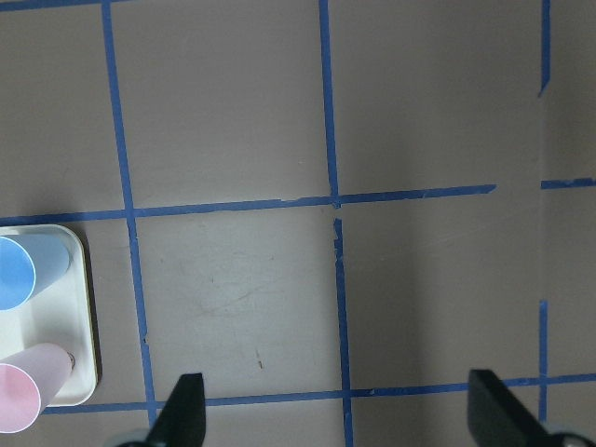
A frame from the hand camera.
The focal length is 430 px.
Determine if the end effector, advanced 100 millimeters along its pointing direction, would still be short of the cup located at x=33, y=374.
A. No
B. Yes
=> B
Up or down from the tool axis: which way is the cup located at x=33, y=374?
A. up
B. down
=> B
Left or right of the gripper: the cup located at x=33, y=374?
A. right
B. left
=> B
